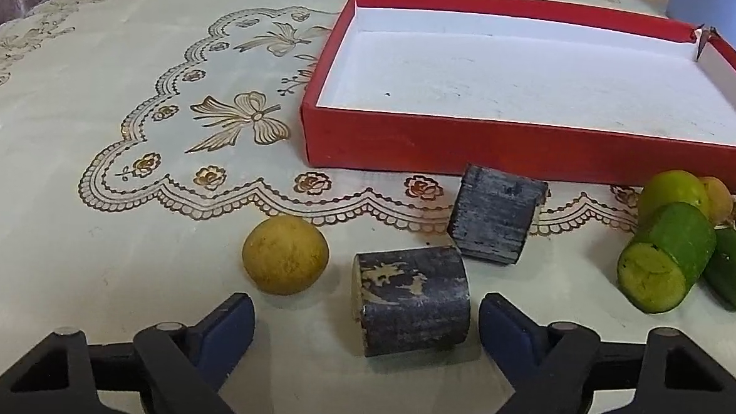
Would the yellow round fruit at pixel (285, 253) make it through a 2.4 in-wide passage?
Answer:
Yes
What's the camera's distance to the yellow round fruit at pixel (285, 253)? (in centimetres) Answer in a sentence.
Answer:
The yellow round fruit at pixel (285, 253) has a depth from the camera of 16.3 cm.
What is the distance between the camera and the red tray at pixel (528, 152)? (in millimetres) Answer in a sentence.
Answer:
Looking through the camera, the red tray at pixel (528, 152) is about 210 mm away.
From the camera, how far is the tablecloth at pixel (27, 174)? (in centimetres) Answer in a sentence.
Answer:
The distance from the camera to the tablecloth at pixel (27, 174) is 23.6 cm.
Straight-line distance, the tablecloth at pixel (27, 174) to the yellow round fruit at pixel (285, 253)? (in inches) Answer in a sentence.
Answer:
The real-world distance between the tablecloth at pixel (27, 174) and the yellow round fruit at pixel (285, 253) is approximately 7.9 in.
